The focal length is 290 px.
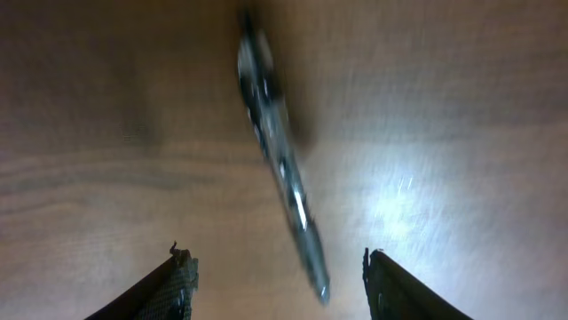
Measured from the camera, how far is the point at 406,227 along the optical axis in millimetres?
141

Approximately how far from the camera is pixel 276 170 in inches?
4.94

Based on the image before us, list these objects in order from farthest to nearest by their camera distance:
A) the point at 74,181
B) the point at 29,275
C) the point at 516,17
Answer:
1. the point at 29,275
2. the point at 74,181
3. the point at 516,17

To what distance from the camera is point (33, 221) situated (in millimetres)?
139

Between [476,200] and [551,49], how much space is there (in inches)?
2.64

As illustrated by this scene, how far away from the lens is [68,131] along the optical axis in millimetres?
119

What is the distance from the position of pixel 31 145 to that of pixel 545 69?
0.688ft

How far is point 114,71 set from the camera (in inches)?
4.28

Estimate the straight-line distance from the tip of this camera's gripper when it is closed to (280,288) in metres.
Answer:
0.074

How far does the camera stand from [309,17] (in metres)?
0.101

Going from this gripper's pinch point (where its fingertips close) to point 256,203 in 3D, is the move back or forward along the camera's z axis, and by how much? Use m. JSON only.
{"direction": "forward", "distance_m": 0.040}

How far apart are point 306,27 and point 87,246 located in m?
0.148

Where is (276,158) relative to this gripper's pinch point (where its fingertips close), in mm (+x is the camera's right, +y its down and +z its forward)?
(-2, -35, 26)

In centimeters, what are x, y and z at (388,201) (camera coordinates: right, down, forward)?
(5.0, 2.0, 13.4)

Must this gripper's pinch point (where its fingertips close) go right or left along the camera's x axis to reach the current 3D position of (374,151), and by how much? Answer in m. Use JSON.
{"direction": "right", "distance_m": 0.040}

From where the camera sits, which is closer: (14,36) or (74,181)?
(14,36)

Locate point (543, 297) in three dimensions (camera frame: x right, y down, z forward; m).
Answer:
(0.150, 0.079, 0.164)

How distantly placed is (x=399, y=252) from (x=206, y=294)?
10.8 centimetres

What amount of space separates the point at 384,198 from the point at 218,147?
0.259 ft

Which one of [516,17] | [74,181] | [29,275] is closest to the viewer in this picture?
[516,17]

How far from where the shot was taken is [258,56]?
10.3cm

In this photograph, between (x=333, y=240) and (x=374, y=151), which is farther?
(x=333, y=240)

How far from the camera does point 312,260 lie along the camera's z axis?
0.145 m

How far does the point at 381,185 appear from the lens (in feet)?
0.429

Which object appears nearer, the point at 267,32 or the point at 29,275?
the point at 267,32

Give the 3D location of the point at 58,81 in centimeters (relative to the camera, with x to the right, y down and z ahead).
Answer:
(-8.6, -3.0, 11.0)

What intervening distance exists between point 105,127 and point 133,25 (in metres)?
0.043
